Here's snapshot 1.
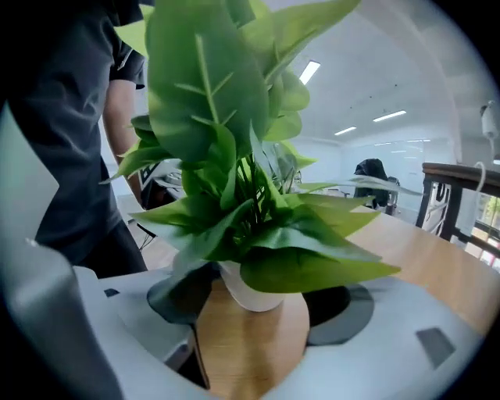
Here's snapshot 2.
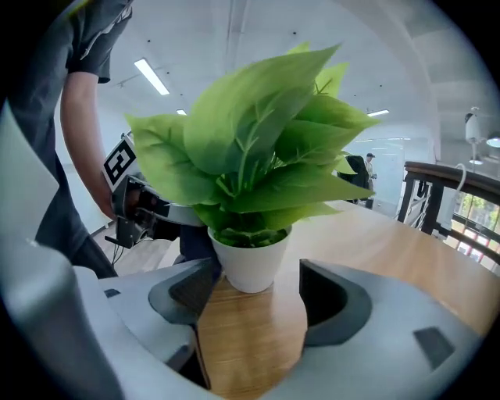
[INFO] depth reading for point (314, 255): 0.24 m.
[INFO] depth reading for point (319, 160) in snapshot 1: 4.60 m.
